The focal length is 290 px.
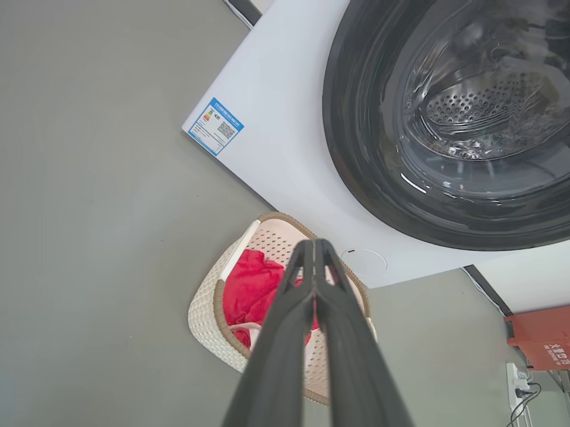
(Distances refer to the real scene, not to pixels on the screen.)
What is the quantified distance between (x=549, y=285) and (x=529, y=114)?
1.168m

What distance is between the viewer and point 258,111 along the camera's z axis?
0.489 meters

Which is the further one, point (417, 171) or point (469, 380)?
point (469, 380)

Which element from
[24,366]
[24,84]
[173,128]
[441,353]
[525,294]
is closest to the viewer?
[24,366]

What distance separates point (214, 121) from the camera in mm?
538

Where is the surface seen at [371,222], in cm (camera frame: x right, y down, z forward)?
(17.9, 1.9, 58.8)

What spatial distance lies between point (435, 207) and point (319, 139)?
0.759ft

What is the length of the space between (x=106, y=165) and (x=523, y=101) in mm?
637

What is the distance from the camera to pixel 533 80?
345mm

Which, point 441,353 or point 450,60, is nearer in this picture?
point 450,60

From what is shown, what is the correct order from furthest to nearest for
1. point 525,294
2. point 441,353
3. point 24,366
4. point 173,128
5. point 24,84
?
point 525,294 > point 441,353 > point 173,128 > point 24,84 > point 24,366

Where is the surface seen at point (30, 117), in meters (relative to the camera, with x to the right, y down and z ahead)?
(-0.373, -0.141, 0.451)

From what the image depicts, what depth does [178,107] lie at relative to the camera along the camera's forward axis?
0.615 metres

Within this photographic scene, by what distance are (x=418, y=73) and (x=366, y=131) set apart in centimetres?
10.6

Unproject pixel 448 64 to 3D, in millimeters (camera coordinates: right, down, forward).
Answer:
(224, -205, 369)

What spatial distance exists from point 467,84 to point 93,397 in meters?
0.641

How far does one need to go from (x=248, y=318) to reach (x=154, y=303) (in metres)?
0.146

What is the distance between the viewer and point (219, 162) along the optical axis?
24.75 inches

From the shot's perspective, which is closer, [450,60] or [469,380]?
[450,60]

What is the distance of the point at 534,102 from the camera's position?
0.362 metres

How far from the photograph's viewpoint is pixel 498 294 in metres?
1.273

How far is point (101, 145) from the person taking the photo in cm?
49.8

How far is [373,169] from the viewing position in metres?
0.467
